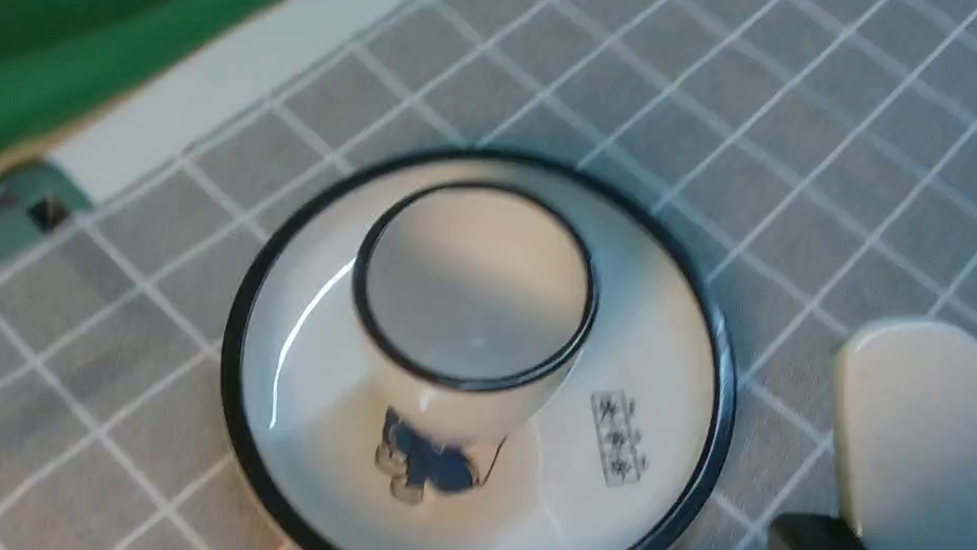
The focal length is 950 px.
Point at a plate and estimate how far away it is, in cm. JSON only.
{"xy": [513, 546], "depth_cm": 33.6}
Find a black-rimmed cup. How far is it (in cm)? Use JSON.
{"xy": [471, 274], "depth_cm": 31.2}
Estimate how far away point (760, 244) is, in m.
0.422
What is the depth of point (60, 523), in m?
0.330
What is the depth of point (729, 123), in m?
0.454
